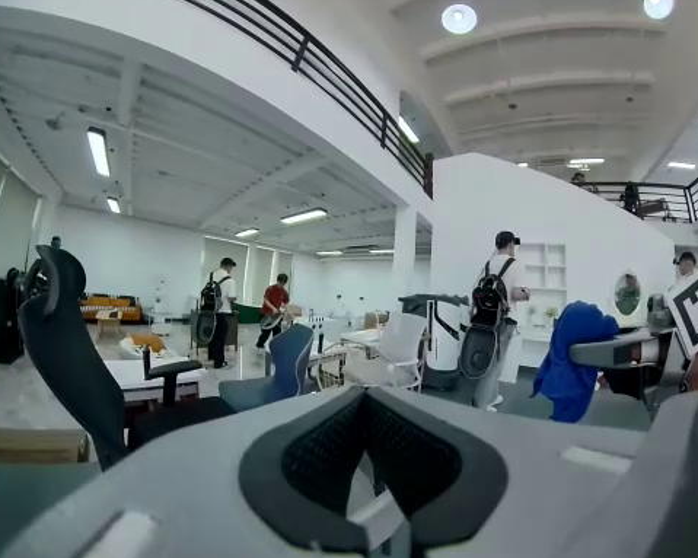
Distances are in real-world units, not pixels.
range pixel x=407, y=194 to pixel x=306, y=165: 1.4 m
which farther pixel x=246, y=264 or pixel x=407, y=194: pixel x=246, y=264
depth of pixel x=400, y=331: 1.8 m
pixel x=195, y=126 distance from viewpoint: 1.8 m
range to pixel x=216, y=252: 5.4 m
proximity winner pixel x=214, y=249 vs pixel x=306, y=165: pixel x=306, y=165
